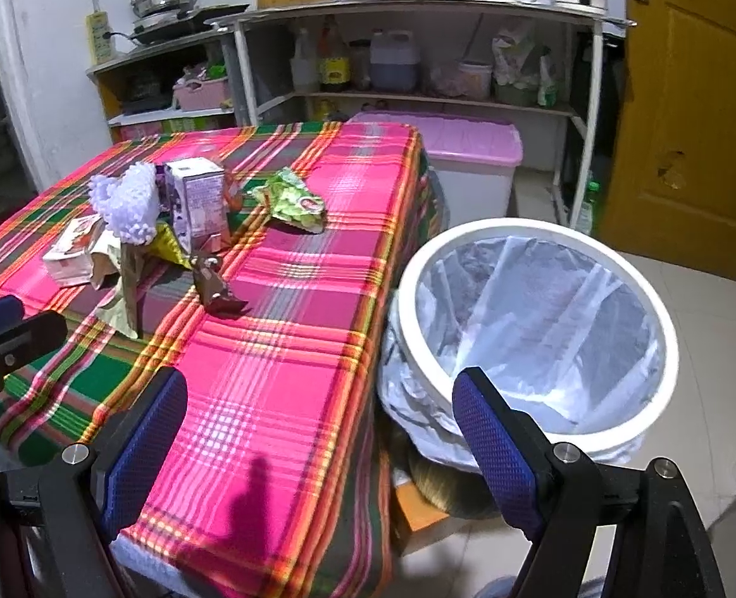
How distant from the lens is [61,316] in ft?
0.444

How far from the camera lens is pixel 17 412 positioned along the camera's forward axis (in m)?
0.169

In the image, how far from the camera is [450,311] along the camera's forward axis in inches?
15.52

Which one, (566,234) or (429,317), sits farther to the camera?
(566,234)

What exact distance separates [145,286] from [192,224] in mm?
64

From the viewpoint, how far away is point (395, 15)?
1.092m

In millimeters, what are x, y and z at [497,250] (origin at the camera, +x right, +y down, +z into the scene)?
(130, -46, 374)

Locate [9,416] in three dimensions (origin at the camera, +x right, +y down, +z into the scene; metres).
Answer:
(-0.229, 0.084, 0.165)

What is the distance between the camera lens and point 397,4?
776mm

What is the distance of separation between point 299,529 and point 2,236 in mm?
568

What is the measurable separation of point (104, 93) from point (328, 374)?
1.634m

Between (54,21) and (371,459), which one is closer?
(371,459)

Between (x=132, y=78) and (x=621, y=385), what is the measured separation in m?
1.756

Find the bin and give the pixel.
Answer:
[655, 340]

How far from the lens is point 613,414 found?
0.892ft

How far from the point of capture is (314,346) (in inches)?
8.89

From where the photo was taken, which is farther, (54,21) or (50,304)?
(54,21)

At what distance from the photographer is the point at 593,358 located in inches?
14.33
